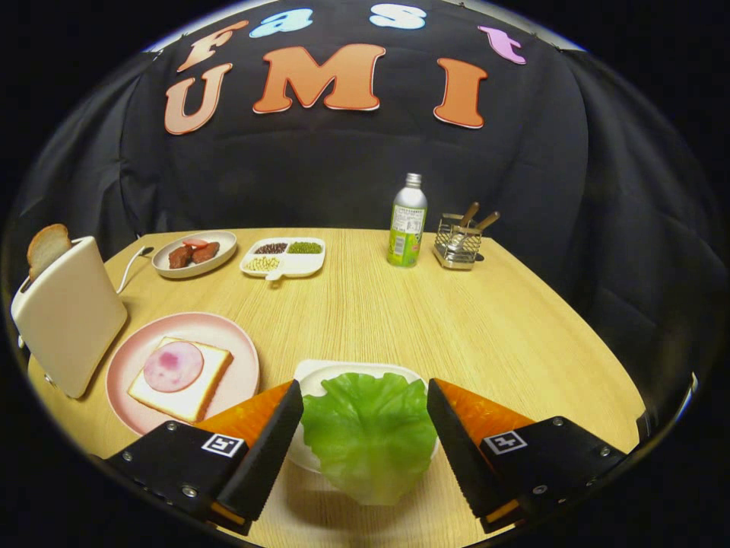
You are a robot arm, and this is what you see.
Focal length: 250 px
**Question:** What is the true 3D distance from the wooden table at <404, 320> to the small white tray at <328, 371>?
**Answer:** The distance is about 13.8 cm.

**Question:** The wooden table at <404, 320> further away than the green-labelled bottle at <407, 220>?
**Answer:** Nope.

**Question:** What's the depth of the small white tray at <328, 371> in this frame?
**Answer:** Roughly 23.2 cm.

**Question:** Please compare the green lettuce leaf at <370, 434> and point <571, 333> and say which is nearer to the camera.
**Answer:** The green lettuce leaf at <370, 434>, it seems.

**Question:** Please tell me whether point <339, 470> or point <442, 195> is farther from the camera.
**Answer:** Point <442, 195> is the farther one.

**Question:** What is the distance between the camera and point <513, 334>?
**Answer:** It's 30.7 cm away.

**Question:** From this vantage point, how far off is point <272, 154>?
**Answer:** Around 61.8 cm.

